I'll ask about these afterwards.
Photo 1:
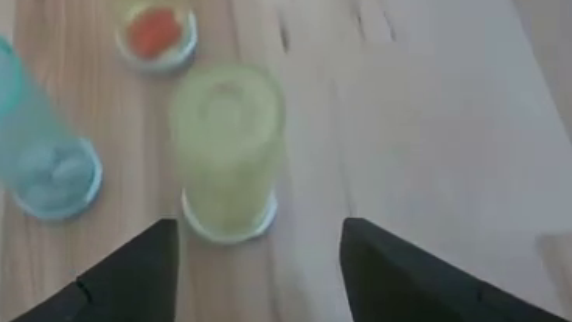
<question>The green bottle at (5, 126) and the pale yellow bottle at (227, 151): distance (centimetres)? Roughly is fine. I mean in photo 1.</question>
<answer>5 centimetres</answer>
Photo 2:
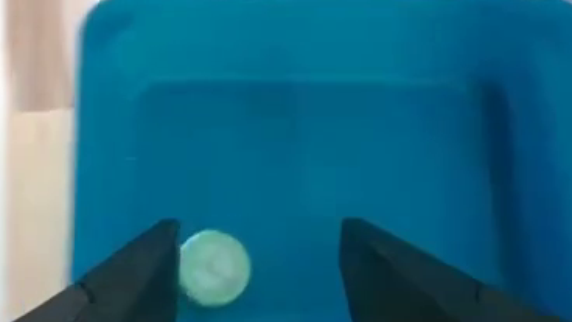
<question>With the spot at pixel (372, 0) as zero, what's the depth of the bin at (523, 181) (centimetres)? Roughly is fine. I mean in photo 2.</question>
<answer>5 centimetres</answer>
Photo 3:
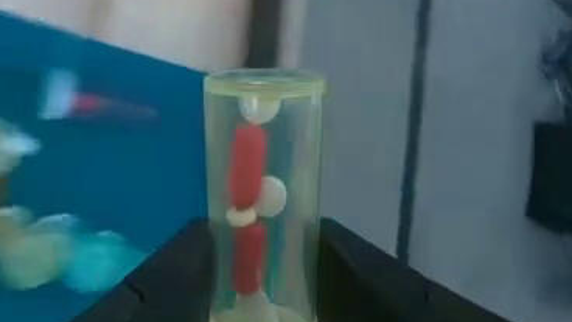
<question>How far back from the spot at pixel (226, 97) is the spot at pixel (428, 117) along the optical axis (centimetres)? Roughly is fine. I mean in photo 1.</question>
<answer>7 centimetres</answer>
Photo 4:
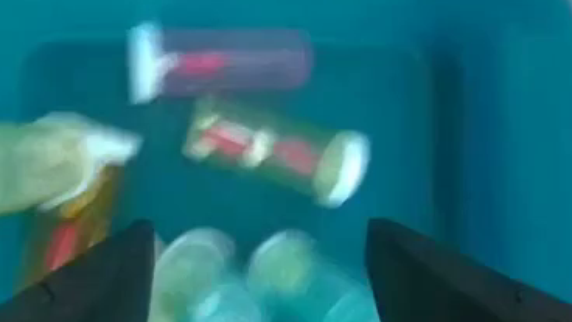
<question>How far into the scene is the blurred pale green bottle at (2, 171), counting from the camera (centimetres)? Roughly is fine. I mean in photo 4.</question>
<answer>11 centimetres</answer>
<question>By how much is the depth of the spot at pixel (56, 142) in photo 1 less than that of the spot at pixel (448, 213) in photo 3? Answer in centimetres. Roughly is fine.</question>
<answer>195 centimetres</answer>
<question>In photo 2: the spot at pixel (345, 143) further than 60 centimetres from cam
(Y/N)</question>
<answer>N</answer>
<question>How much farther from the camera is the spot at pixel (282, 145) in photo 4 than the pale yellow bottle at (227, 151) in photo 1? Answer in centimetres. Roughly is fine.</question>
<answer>11 centimetres</answer>
